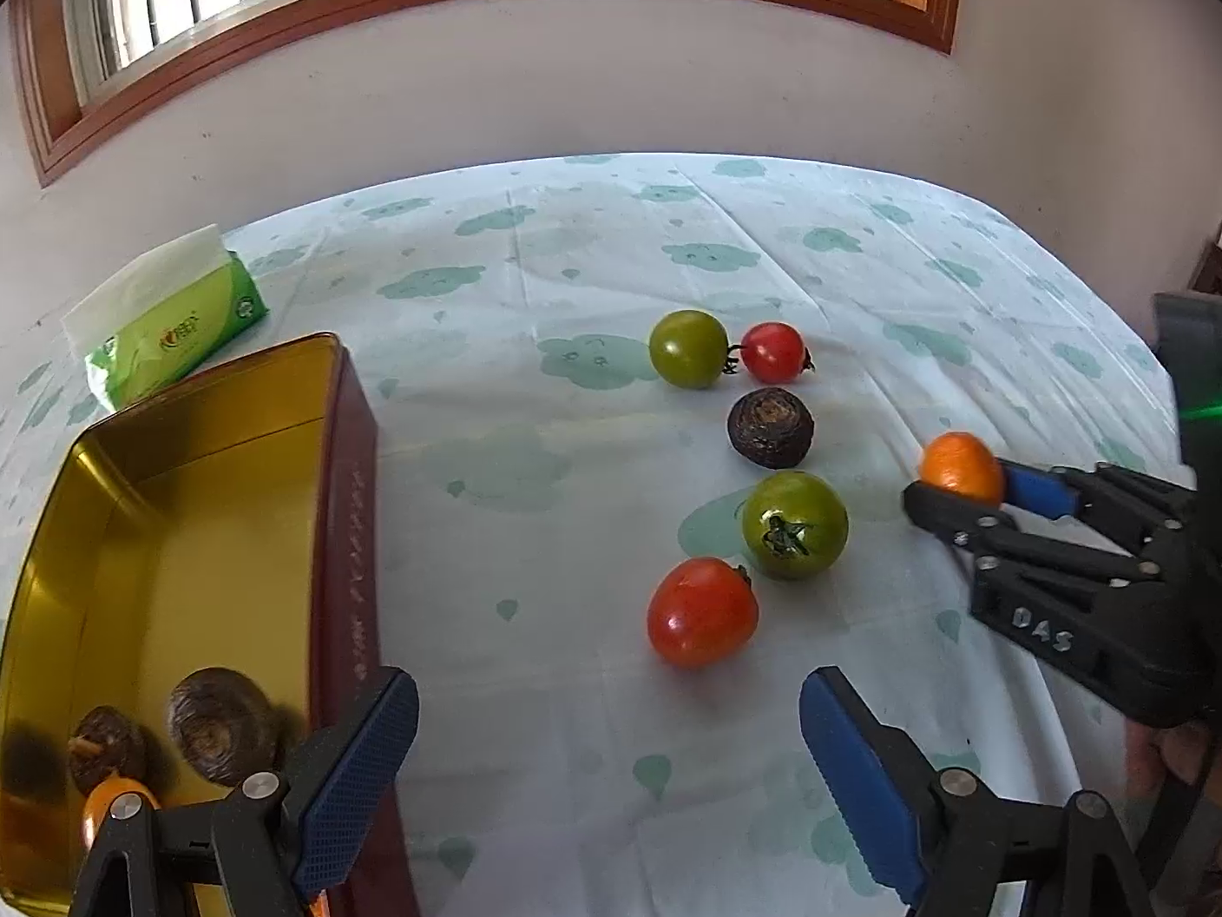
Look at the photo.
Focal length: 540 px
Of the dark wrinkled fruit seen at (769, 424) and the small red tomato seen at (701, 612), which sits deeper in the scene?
The dark wrinkled fruit
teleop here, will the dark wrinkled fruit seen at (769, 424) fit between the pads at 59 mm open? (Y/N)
Y
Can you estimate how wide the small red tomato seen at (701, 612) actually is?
About 33 mm
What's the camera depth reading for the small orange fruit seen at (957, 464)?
About 172 mm
